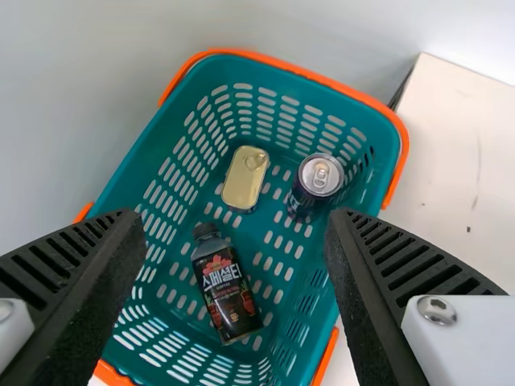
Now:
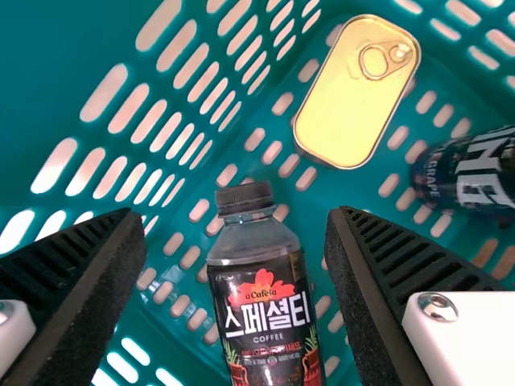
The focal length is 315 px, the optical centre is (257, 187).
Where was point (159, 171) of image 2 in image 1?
[165, 222]
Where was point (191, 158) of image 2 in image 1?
[178, 217]
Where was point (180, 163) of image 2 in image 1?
[173, 220]
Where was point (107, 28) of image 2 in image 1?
[151, 170]
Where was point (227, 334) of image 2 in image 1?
[204, 290]
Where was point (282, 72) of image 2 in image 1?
[215, 175]
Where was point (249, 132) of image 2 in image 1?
[205, 205]
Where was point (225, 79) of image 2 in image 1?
[188, 181]
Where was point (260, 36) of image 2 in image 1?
[200, 162]
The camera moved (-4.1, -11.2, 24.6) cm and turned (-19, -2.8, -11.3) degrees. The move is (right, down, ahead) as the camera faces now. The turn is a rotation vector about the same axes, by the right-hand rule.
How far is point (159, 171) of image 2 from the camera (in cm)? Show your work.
Same point in image 1: (165, 222)
Lens distortion: small
With the camera's turn undone = (165, 222) rotated by (19, 2.8, 11.3) degrees = (185, 99)
Shift in y = 99 - 171 = -72 px
Pixels from centre = 99 - 187 = -88 px
Depth = (focal length * move down - pixels from centre * move ahead) / shift = (315 * (-11.2) - (-88) * 24.6) / (-72) = (-3528 - (-2164.8)) / (-72) = -1363.2 / (-72) = 18.9 cm
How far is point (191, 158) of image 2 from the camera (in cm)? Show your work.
Same point in image 1: (178, 217)
Lens distortion: small
With the camera's turn undone = (178, 217) rotated by (19, 2.8, 11.3) degrees = (198, 97)
Shift in y = 97 - 158 = -61 px
Pixels from centre = 97 - 187 = -90 px
Depth = (focal length * move down - pixels from centre * move ahead) / shift = (315 * (-11.2) - (-90) * 24.6) / (-61) = (-3528 - (-2214)) / (-61) = -1314 / (-61) = 21.5 cm
